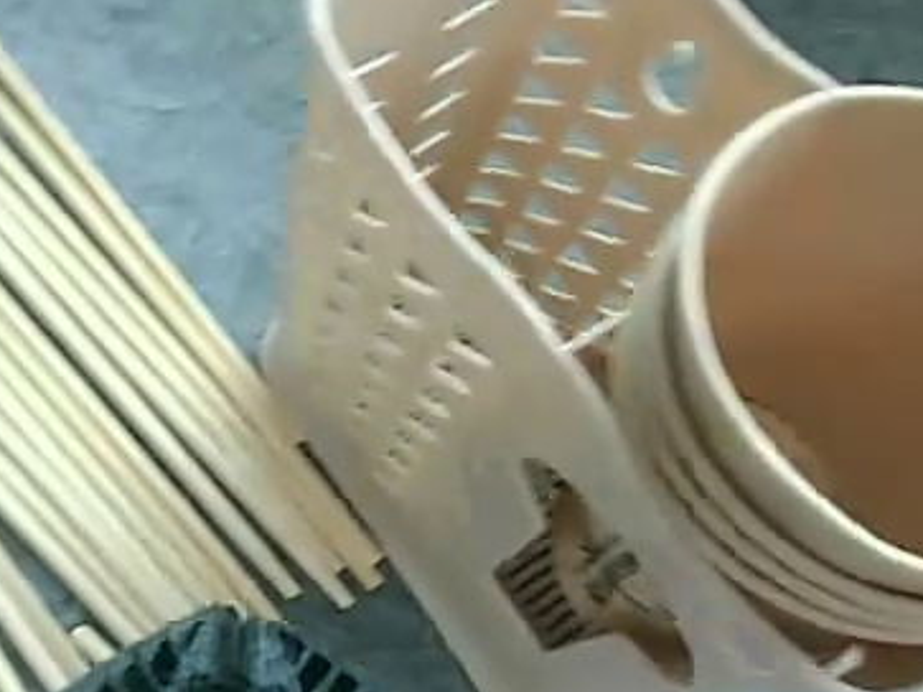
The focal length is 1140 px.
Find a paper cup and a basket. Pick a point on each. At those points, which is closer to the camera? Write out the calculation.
Paper cup: at (888, 291), depth ~ 19.1 cm
Basket: at (532, 67), depth ~ 25.3 cm
Comparison: 19.1 < 25.3
Closer: paper cup
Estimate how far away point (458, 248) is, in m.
0.183
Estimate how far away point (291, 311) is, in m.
0.283
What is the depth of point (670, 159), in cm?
23.8
